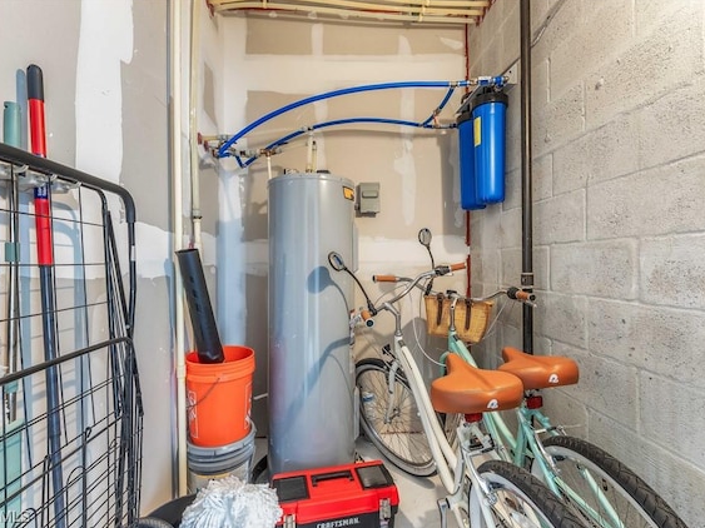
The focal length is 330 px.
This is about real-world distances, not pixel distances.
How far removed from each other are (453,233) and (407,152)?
58cm

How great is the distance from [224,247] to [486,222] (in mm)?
1519

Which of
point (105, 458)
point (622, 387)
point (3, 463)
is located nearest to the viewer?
point (3, 463)

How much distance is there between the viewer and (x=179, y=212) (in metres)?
1.30

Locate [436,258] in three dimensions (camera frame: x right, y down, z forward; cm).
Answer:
(52, -3, 206)

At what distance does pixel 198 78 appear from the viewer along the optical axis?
5.11ft

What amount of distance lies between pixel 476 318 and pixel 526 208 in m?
0.54

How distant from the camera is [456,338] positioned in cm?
154

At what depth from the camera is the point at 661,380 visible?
958 millimetres

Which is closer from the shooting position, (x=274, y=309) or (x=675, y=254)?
(x=675, y=254)

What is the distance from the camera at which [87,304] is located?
876 millimetres

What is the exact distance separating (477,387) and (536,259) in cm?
81

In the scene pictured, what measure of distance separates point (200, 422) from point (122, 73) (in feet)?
4.10

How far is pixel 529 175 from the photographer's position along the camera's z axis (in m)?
1.48

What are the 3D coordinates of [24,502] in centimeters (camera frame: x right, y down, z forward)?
(-72, 52, 70)

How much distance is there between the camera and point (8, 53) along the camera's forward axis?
0.70 m

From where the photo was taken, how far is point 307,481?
121 cm

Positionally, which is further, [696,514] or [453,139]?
[453,139]

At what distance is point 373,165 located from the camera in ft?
6.65

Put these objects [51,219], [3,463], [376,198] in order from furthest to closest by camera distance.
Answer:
[376,198]
[51,219]
[3,463]

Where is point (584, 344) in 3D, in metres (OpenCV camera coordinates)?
(0.85, 0.30, 1.23)

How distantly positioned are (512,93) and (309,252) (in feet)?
4.13

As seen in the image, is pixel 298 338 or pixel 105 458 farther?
pixel 298 338
